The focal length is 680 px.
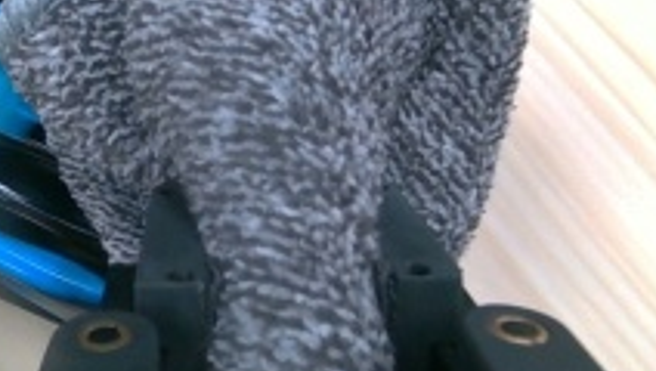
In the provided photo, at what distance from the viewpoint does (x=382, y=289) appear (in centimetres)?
8.0

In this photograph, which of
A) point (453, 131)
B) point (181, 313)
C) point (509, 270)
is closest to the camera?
point (181, 313)

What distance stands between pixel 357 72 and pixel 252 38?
0.01 m

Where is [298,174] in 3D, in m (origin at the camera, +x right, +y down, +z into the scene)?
(-0.004, -0.001, 0.082)

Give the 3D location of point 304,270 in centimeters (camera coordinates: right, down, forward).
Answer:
(-0.3, 1.0, 7.7)

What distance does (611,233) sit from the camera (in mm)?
199

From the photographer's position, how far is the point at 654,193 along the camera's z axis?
207mm

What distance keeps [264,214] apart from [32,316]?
0.10 meters

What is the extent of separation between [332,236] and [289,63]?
0.077ft

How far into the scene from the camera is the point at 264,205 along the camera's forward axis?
0.262 feet

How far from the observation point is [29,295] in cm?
13.7

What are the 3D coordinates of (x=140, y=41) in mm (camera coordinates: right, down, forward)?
(-25, -19, 88)

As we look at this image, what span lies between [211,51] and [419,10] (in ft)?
0.11

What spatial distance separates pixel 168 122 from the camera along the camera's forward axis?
87 millimetres

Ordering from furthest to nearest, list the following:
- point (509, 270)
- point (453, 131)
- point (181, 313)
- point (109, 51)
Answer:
point (509, 270)
point (453, 131)
point (109, 51)
point (181, 313)

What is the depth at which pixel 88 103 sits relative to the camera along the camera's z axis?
0.10 metres

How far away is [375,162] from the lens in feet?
0.30

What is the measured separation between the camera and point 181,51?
3.38 inches

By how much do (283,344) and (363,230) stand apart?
18mm

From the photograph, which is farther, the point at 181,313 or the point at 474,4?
the point at 474,4

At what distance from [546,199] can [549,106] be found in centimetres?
3.1

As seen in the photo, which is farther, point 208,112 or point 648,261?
point 648,261
